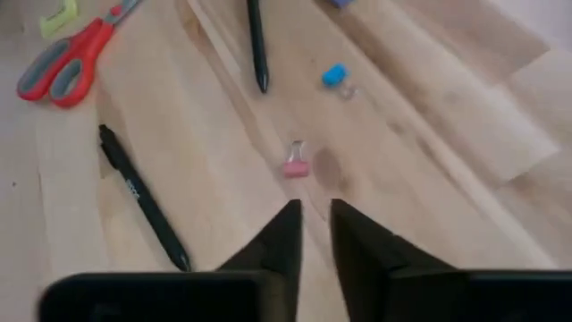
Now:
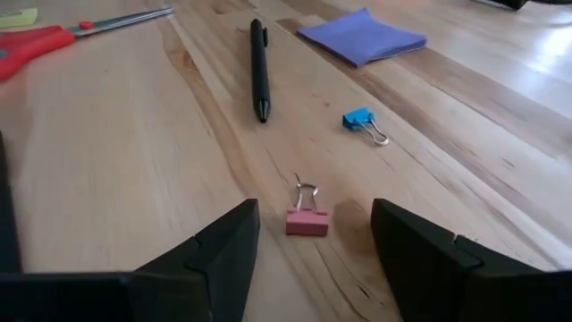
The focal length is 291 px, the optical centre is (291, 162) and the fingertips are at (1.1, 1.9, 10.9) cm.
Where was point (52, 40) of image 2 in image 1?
[101, 36]
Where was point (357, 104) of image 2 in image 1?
[336, 56]
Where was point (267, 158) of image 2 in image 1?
[270, 123]
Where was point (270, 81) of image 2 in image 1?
[266, 44]
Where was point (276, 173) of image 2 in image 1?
[276, 136]
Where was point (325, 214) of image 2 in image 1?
[307, 163]
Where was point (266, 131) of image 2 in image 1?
[268, 97]
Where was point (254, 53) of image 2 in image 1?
[250, 15]
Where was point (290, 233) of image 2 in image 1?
[287, 177]
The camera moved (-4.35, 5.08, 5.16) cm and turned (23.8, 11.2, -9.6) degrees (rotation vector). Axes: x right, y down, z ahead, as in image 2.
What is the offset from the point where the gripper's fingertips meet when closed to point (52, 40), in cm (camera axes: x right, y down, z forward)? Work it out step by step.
Match in image 1: (101, 36)
Lens distortion: small
Corrected for the turn = (101, 36) rotated by (-23.8, -11.2, 9.6) degrees = (52, 121)
Disparity in y = 121 − 40 = 81 px
Pixels from centre = 121 − 162 = -41 px
Depth = (focal length × move down − pixels from centre × move ahead) / disparity = (291 × 5.08 − (-41) × 5.16) / 81 = (1478.28 − (-211.56)) / 81 = 1689.84 / 81 = 20.9 cm
Right of the camera ≈ -17.5 cm
Down from the camera ≈ -8.8 cm
From the fingertips = (right, down, depth) − fingertips = (-17.5, -8.8, 20.9) − (1.1, 1.9, 10.9) = (-18.6, -10.7, 10.0) cm
If I closed now, would that point be between the fingertips? no
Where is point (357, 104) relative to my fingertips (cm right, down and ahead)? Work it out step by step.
Match in image 1: (336, 56)
Lens distortion: small
Corrected for the turn = (336, 56) rotated by (-23.8, -11.2, 9.6) degrees = (283, 185)
Disparity in y = 185 − 104 = 81 px
Pixels from centre = 185 − 162 = 23 px
Depth = (focal length × move down − pixels from centre × move ahead) / disparity = (291 × 5.08 − 23 × 5.16) / 81 = (1478.28 − 118.68) / 81 = 1359.6 / 81 = 16.8 cm
Right of the camera = (x − centre x) × depth / focal length = (357 − 291) × 16.8 / 291 = 3.8 cm
Down from the camera = (y − centre y) × depth / focal length = (104 − 162) × 16.8 / 291 = -3.3 cm
From the fingertips = (right, down, depth) − fingertips = (3.8, -3.3, 16.8) − (1.1, 1.9, 10.9) = (2.7, -5.2, 5.9) cm
If I closed now, would that point be between the fingertips? no
